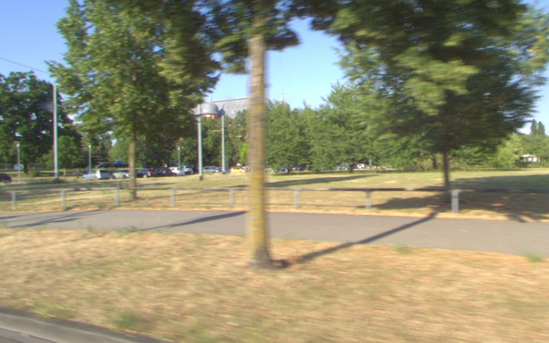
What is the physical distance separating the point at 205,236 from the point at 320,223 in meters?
2.84

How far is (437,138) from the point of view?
11.8 metres

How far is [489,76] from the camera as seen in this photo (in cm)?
1156

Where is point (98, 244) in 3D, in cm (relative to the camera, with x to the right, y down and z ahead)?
(-336, 136, 931)

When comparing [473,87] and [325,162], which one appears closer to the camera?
[473,87]

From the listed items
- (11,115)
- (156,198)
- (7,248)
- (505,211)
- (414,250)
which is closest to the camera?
(414,250)

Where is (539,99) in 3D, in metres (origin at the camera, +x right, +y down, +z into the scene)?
(7.39, -1.96, 11.97)

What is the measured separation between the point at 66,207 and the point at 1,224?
4964mm

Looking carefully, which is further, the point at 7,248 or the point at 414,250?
the point at 7,248

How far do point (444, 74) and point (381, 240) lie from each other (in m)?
3.59

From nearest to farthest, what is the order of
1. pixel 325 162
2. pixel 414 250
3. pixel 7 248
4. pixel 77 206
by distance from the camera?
pixel 414 250, pixel 7 248, pixel 77 206, pixel 325 162

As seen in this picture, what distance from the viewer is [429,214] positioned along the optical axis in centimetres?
1110

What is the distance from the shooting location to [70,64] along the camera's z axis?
20.2m

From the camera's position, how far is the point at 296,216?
12.2m

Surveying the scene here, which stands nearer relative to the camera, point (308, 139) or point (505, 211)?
point (505, 211)

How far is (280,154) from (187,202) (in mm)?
35184

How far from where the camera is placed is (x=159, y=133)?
19960 mm

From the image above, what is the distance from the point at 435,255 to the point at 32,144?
80.3m

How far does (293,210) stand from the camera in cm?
1332

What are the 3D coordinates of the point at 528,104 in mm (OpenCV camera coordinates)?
(7182, -1833, 12126)

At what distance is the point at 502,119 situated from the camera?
37.4 feet

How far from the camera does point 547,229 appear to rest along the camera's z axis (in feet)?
28.4

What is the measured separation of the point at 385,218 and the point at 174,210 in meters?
6.98
